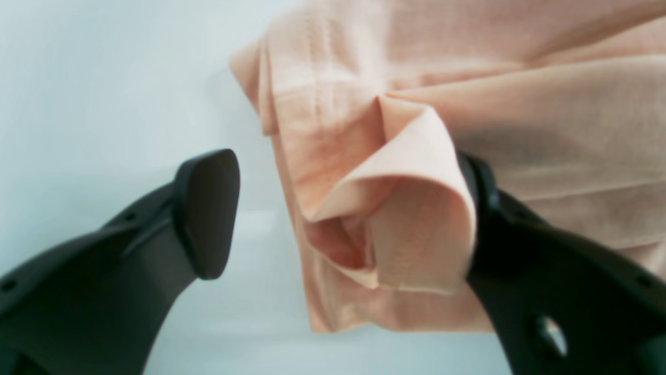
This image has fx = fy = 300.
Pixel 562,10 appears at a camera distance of 10 centimeters.
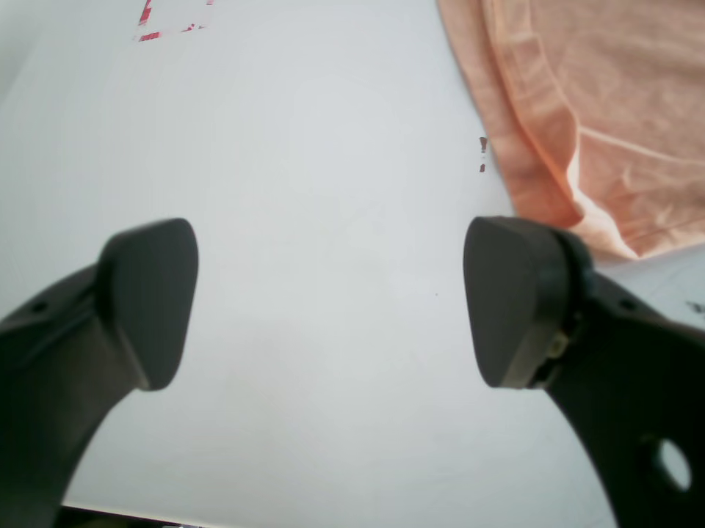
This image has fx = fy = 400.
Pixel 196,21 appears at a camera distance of 36 centimeters.
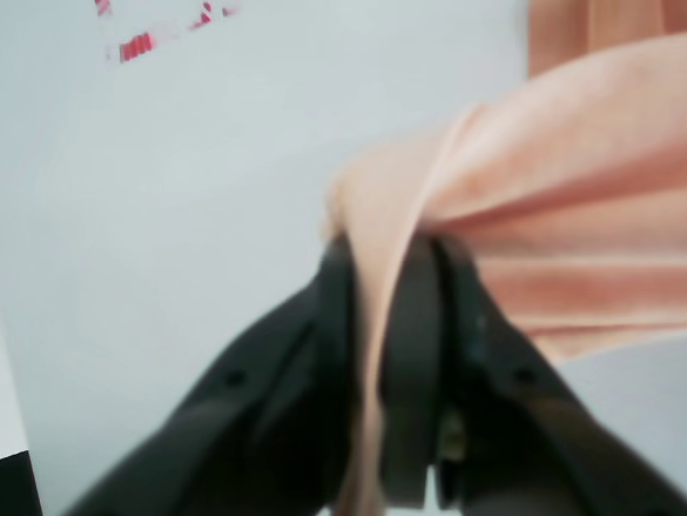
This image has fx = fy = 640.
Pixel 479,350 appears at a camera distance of 9 centimeters.
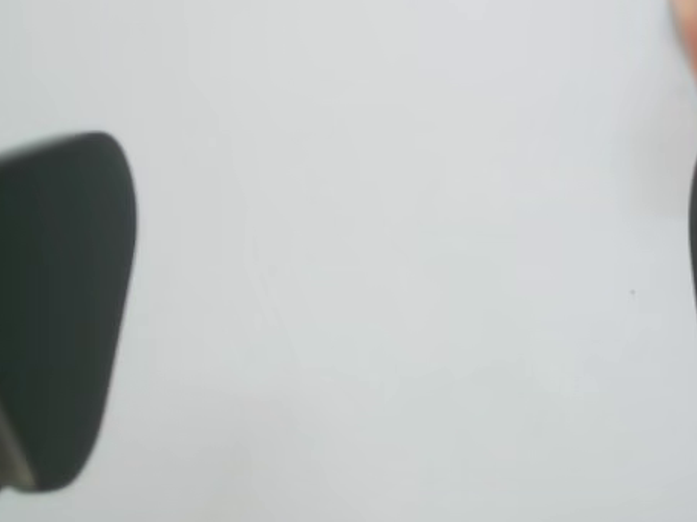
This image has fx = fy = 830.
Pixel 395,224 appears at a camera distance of 25 centimeters.
